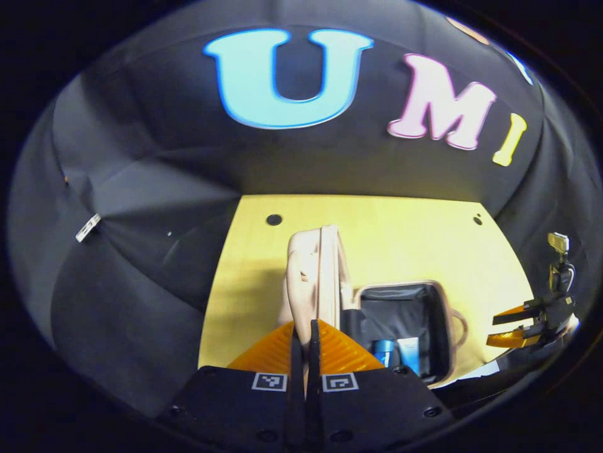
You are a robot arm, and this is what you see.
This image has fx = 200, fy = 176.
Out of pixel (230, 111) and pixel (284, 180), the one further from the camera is pixel (284, 180).
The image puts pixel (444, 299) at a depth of 322 mm.
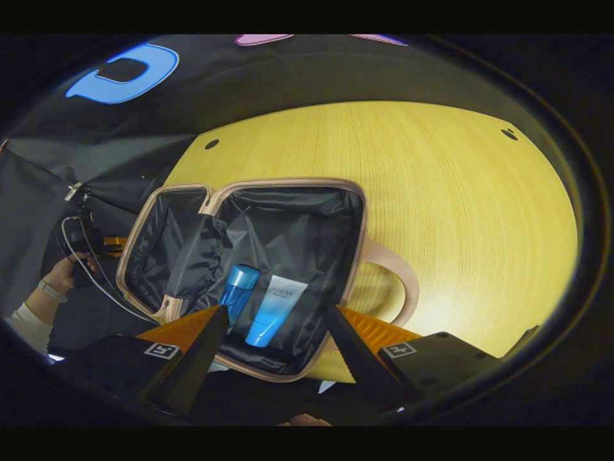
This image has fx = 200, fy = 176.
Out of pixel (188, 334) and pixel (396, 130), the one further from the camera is pixel (396, 130).
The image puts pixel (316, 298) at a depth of 246 mm.
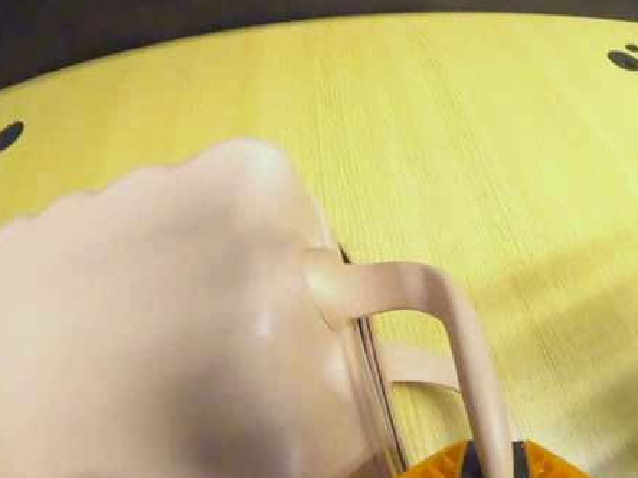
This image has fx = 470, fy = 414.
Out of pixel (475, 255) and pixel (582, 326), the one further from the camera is pixel (475, 255).
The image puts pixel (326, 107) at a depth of 462 mm.
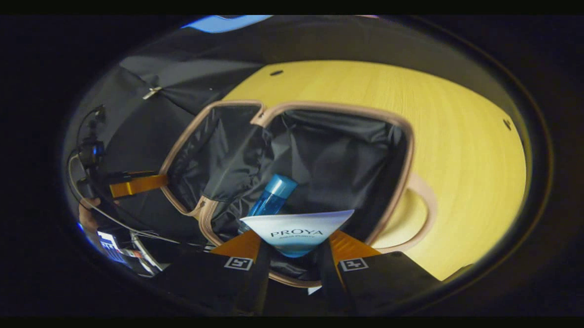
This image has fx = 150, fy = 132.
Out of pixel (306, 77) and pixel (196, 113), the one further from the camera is pixel (196, 113).
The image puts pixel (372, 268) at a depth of 54 mm.
